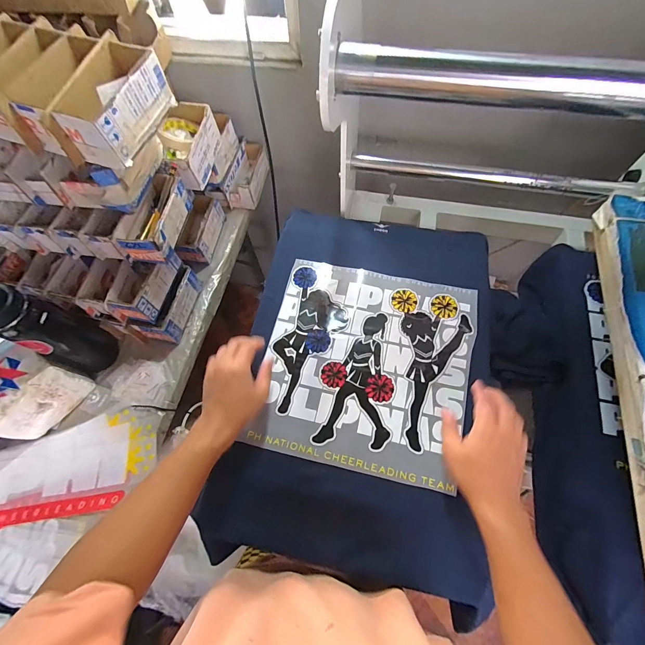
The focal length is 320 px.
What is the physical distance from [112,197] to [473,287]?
24.97 inches

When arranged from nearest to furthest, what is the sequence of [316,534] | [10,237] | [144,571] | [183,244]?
[144,571] → [316,534] → [10,237] → [183,244]

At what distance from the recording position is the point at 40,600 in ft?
0.920

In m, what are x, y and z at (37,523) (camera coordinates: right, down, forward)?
(-0.514, 0.363, 0.572)

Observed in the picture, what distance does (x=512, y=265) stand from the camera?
1.117m

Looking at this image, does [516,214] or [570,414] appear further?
[516,214]

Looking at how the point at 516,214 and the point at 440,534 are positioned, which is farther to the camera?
the point at 516,214

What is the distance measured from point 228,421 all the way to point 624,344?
531 mm

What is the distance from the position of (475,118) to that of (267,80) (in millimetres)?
479

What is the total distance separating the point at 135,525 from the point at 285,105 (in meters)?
0.833

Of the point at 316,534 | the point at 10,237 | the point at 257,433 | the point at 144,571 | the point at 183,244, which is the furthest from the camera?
the point at 183,244

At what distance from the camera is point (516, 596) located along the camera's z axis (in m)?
0.308

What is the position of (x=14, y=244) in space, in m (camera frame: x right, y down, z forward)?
(-0.598, -0.151, 0.616)

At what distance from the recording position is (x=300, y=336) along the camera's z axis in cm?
55.5

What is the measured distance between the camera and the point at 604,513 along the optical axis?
44.1 centimetres

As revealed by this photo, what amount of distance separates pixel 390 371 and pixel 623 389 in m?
0.299

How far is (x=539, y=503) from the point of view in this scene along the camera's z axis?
508 mm

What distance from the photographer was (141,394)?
0.661 meters

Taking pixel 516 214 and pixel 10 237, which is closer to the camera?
pixel 10 237

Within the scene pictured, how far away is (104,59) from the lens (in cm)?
46.3

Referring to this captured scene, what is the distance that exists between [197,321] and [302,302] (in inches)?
11.56

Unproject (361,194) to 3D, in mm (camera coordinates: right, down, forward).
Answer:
(103, -338, 840)

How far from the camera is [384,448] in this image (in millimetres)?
473
